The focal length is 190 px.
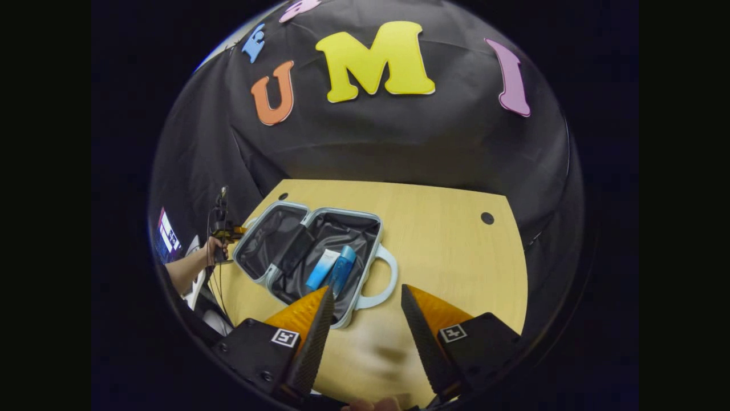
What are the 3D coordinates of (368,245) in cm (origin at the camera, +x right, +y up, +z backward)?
(1.9, -6.5, -48.6)

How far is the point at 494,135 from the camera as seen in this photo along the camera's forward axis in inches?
18.22

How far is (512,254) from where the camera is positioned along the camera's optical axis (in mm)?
393

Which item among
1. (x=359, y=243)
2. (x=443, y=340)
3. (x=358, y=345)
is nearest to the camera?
(x=443, y=340)

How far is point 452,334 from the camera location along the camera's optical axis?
2.56 inches

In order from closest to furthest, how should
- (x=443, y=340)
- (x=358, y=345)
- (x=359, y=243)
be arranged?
(x=443, y=340) < (x=358, y=345) < (x=359, y=243)

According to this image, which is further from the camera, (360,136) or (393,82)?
(360,136)

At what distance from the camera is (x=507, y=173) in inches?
21.51

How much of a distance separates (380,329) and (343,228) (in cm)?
32.9

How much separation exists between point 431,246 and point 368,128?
502mm

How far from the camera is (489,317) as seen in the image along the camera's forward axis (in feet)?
0.226

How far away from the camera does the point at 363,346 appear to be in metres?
0.337

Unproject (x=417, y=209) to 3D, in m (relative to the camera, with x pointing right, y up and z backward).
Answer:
(0.183, 0.050, -0.590)

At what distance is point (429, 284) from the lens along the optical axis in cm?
40.9

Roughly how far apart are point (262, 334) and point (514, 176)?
0.855m

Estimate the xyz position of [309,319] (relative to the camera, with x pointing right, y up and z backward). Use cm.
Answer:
(-3.0, -6.4, -9.4)

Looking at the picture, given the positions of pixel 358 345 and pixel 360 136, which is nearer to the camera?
pixel 358 345

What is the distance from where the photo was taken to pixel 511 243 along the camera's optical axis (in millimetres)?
416

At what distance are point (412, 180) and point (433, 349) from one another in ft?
2.415

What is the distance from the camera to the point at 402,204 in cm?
62.3

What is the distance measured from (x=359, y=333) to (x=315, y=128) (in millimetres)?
781

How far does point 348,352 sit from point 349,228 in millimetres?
382

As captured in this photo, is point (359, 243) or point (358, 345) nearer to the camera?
point (358, 345)
